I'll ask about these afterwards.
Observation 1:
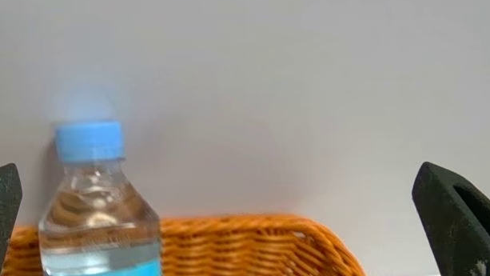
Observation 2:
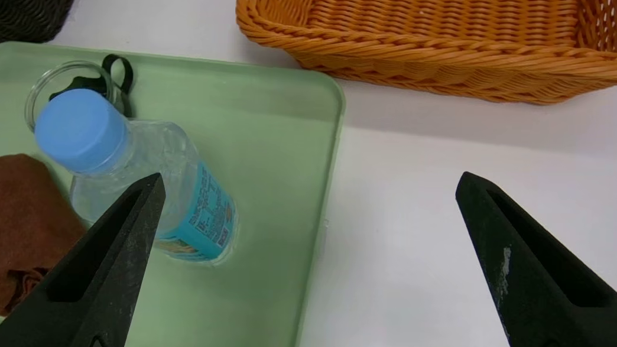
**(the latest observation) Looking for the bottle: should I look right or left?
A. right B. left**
B

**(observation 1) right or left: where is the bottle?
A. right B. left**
B

